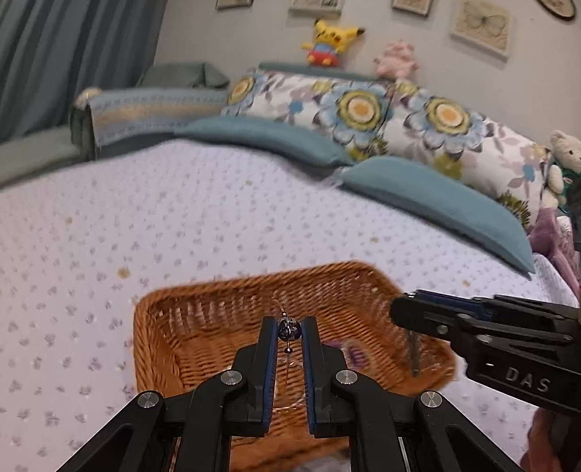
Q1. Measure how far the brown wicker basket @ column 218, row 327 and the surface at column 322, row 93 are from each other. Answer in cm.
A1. 94.3 centimetres

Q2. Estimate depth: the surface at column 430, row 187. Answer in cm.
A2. I'd estimate 67.7 centimetres.

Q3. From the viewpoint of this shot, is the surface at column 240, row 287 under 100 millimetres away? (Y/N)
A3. N.

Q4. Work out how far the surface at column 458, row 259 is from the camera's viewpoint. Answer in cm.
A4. Its depth is about 54.4 centimetres.

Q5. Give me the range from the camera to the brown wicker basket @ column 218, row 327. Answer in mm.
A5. 273 millimetres or so.

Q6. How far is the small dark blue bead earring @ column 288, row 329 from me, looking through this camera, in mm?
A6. I'd say 122 millimetres.

